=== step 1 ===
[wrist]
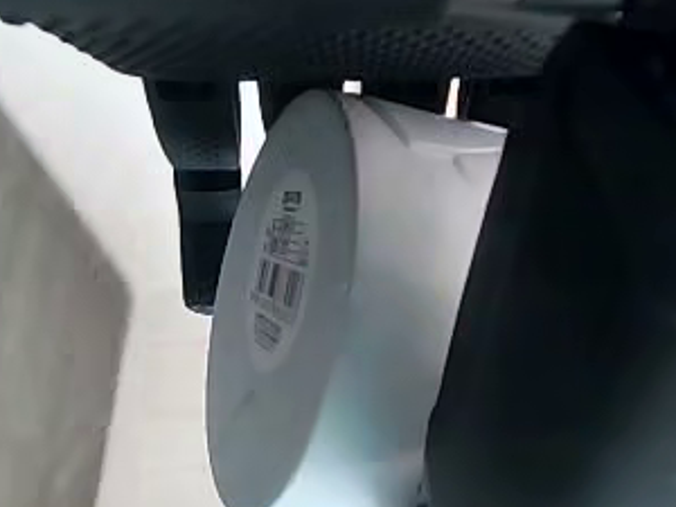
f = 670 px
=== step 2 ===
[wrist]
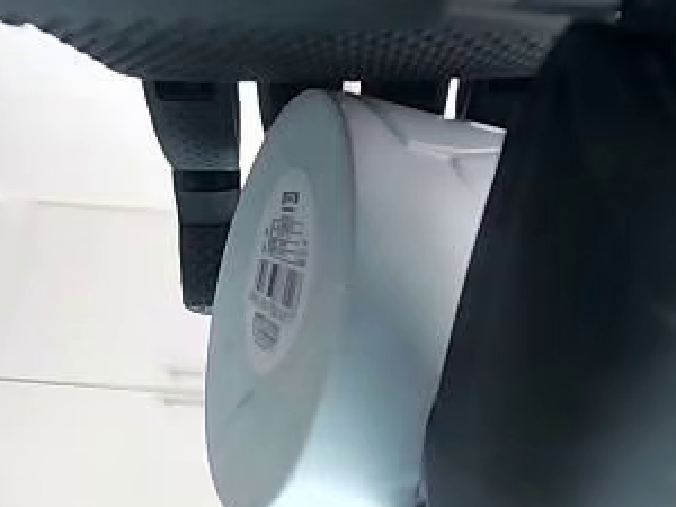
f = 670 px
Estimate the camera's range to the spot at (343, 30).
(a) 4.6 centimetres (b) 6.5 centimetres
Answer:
b
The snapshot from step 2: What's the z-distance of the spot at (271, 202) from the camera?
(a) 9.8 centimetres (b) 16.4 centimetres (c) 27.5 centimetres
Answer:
a
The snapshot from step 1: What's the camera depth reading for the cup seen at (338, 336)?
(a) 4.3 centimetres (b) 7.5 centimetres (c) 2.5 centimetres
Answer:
b
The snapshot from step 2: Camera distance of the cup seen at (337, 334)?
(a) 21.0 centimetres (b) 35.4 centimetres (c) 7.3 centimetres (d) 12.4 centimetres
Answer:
c
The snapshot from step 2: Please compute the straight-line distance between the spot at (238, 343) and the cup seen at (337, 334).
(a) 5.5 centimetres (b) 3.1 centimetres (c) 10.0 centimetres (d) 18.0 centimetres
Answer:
b
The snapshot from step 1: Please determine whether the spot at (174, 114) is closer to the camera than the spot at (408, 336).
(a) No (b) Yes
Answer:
a
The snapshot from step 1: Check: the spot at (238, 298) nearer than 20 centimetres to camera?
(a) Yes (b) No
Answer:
a
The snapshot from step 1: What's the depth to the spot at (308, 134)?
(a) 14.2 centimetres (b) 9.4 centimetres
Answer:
b
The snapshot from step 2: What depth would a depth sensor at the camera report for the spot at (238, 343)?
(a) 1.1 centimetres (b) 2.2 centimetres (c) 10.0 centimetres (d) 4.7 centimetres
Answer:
c
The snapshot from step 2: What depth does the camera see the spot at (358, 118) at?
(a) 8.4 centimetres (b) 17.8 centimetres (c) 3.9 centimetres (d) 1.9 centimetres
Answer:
a
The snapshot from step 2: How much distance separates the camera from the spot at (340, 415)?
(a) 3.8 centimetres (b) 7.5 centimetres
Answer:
b
